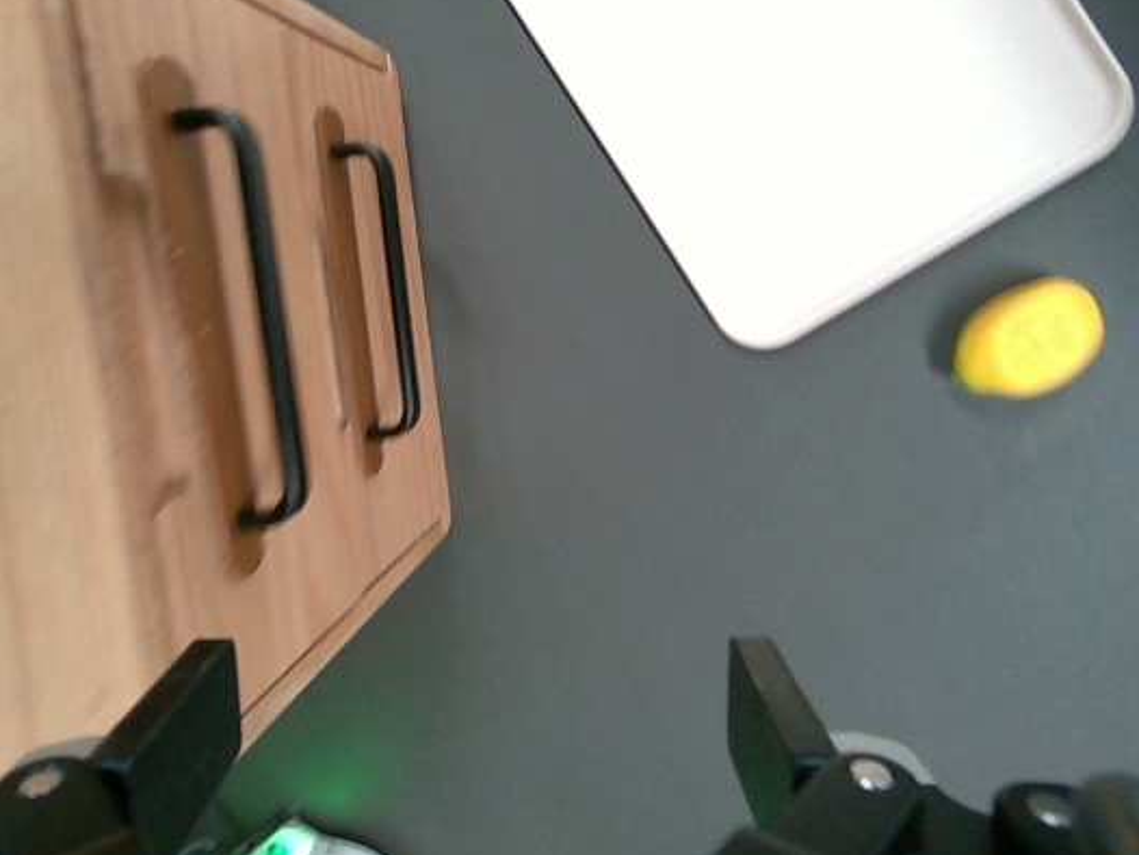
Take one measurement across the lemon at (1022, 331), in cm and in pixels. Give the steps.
Physical size ~ 6.2 cm
Opposite edges: (1003, 293), (1052, 390)
Size in pixels = sqrt((1052 - 1003)**2 + (390 - 293)**2) = 109 px
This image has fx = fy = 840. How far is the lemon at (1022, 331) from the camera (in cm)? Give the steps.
Depth = focal length * physical size / size in pixels = 840 * 6.2 / 109 = 47.8 cm
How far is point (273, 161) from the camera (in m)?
0.403
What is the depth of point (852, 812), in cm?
8.8
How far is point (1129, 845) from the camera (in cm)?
8.2
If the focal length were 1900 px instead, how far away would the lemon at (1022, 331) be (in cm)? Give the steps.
Depth = focal length * physical size / size in pixels = 1900 * 6.2 / 109 = 108.1 cm
